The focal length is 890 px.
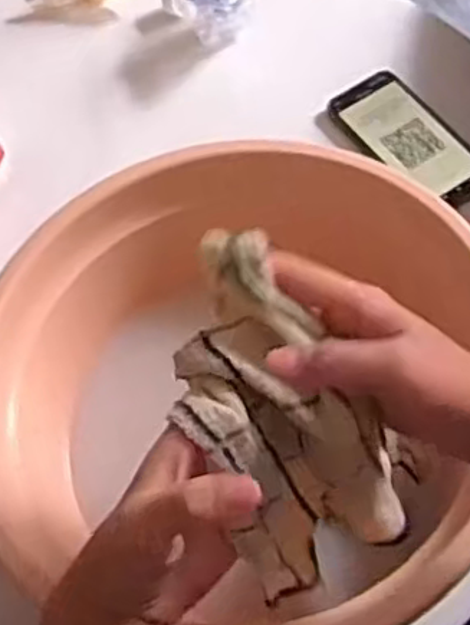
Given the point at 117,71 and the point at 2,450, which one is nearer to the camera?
the point at 2,450

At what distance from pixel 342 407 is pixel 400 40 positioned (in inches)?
21.99

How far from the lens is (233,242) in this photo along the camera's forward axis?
0.462 meters

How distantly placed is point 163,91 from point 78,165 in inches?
4.82

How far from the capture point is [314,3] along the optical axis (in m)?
0.948

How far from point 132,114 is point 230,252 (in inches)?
17.78

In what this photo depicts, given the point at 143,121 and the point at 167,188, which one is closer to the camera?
the point at 167,188

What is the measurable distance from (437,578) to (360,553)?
9.9 centimetres

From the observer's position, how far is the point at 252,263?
0.456 meters

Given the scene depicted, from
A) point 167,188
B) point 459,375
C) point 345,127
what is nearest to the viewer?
point 459,375

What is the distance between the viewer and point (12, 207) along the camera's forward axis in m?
0.835

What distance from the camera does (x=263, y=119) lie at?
859 millimetres

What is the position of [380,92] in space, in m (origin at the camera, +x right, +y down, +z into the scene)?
(0.139, -0.211, 0.834)

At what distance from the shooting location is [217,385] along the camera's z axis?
463 millimetres

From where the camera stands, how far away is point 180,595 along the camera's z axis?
453 mm

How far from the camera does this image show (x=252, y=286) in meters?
0.453

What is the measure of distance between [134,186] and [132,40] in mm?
336

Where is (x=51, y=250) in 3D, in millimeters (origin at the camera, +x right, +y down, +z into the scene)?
(-129, -45, 639)

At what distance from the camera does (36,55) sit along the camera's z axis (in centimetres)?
93.0

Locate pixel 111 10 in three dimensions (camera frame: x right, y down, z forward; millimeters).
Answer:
(-131, -322, 945)

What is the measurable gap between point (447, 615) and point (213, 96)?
527 millimetres

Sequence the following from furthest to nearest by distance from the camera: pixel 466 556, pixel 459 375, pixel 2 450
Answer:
pixel 2 450
pixel 466 556
pixel 459 375

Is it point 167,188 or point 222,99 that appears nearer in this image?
point 167,188
